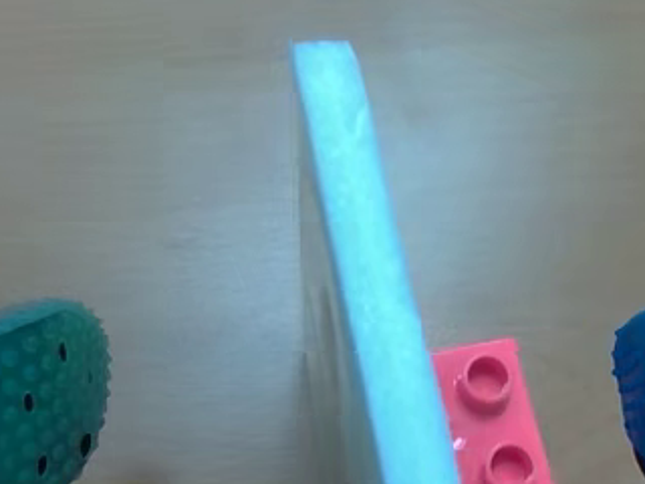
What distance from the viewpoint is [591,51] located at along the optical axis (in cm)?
19.5

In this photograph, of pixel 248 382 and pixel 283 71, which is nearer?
pixel 248 382

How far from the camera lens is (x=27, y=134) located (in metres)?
0.182

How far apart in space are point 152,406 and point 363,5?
0.109 m

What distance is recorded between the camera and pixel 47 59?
0.626 feet

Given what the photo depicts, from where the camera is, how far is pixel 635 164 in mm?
181

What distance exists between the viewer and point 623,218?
17.5 cm

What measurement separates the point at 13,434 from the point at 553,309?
0.108m

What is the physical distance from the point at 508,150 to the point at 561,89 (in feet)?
0.075

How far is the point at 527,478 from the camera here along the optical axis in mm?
139

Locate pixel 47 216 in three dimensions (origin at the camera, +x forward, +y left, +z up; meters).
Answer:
(0.174, 0.056, 0.005)

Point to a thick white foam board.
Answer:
[383, 442]

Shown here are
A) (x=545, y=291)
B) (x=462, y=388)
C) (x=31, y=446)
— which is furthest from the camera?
(x=545, y=291)

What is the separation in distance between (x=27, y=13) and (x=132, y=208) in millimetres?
57

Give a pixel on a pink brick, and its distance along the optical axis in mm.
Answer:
[496,450], 140 mm

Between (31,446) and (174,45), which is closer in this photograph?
(31,446)

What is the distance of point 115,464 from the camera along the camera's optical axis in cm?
15.1

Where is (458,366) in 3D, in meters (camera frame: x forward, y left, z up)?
(0.146, -0.026, -0.023)

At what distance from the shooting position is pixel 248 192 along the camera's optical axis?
17.6 centimetres
